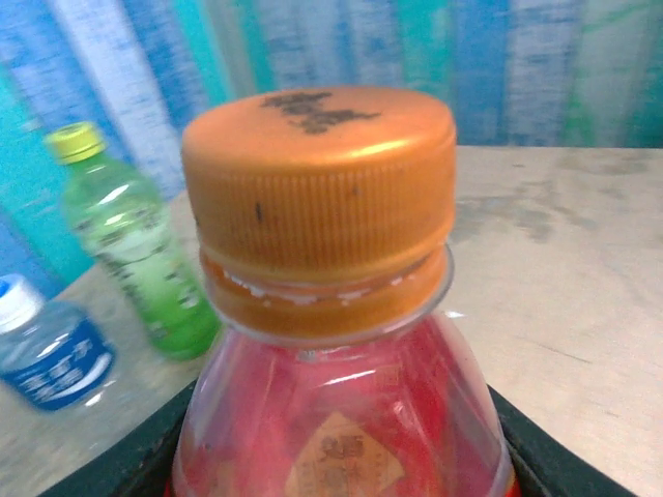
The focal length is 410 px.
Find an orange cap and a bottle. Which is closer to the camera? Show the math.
Orange cap: at (323, 185), depth ~ 3.5 cm
Bottle: at (116, 211), depth ~ 28.6 cm
Comparison: 3.5 < 28.6
Closer: orange cap
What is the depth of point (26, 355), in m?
0.250
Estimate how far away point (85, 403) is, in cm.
28.1
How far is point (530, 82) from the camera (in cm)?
58.7
